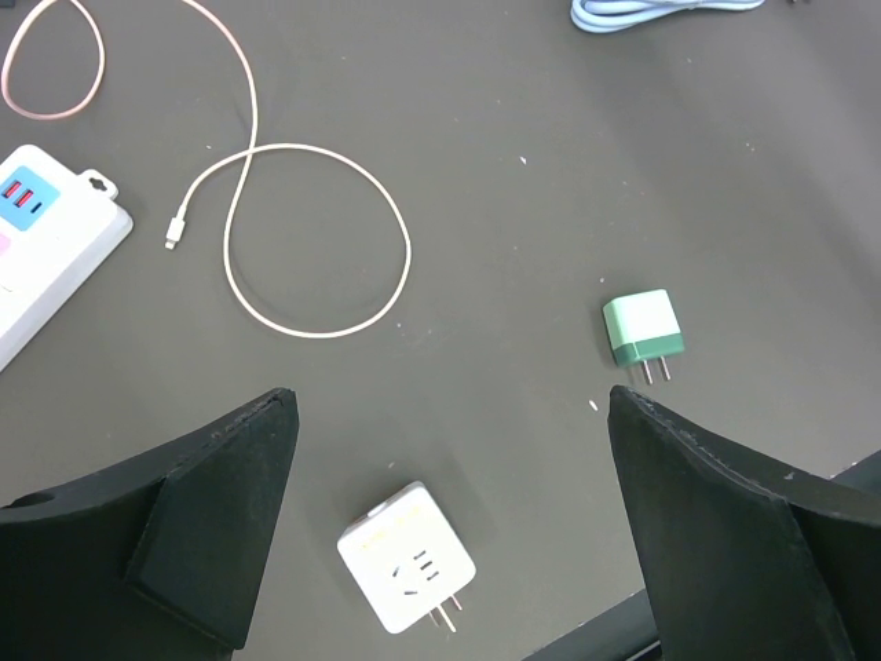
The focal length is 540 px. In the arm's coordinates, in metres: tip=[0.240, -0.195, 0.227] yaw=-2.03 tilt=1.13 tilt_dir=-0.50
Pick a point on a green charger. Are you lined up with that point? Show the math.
Green charger: at (640, 320)
Spot straight below the gripper: (426, 441)
Gap right in the picture ≈ 0.140 m
Gap up in the picture ≈ 0.078 m
Picture right, in the arm's axes = (cos(yaw), sin(yaw)) = (cos(-2.03), sin(-2.03)) = (-0.443, -0.896)
Picture up, in the arm's axes = (-sin(yaw), cos(yaw)) = (0.896, -0.443)
Move = gap right · picture right + gap up · picture up = 0.140 · (-0.443, -0.896) + 0.078 · (0.896, -0.443) = (0.008, -0.160) m
Goal = tip + move = (0.240, -0.195) + (0.008, -0.160) = (0.248, -0.355) m
Distance to move = √(0.008² + (-0.160)²) = 0.160 m
Lined up (within 0.02 m)? 0.160 ≥ 0.02, so no
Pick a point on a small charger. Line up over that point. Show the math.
Small charger: at (402, 551)
Spot straight below the gripper: (426, 441)
Gap right in the picture ≈ -0.014 m
Gap up in the picture ≈ -0.060 m
Picture right, in the arm's axes = (cos(yaw), sin(yaw)) = (cos(-2.03), sin(-2.03)) = (-0.443, -0.896)
Picture up, in the arm's axes = (-sin(yaw), cos(yaw)) = (0.896, -0.443)
Move = gap right · picture right + gap up · picture up = -0.014 · (-0.443, -0.896) + (-0.060) · (0.896, -0.443) = (-0.048, 0.039) m
Goal = tip + move = (0.240, -0.195) + (-0.048, 0.039) = (0.192, -0.156) m
Distance to move = √((-0.048)² + 0.039²) = 0.062 m
Lined up before the move (within 0.02 m)? 0.062 ≥ 0.02, so no
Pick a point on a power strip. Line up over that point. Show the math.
Power strip: at (62, 223)
Spot straight below the gripper: (426, 441)
Gap right in the picture ≈ -0.232 m
Gap up in the picture ≈ 0.132 m
Picture right, in the arm's axes = (cos(yaw), sin(yaw)) = (cos(-2.03), sin(-2.03)) = (-0.443, -0.896)
Picture up, in the arm's axes = (-sin(yaw), cos(yaw)) = (0.896, -0.443)
Move = gap right · picture right + gap up · picture up = -0.232 · (-0.443, -0.896) + 0.132 · (0.896, -0.443) = (0.221, 0.149) m
Goal = tip + move = (0.240, -0.195) + (0.221, 0.149) = (0.461, -0.046) m
Distance to move = √(0.221² + 0.149²) = 0.267 m
Lined up before the move (within 0.02 m)? 0.267 ≥ 0.02, so no
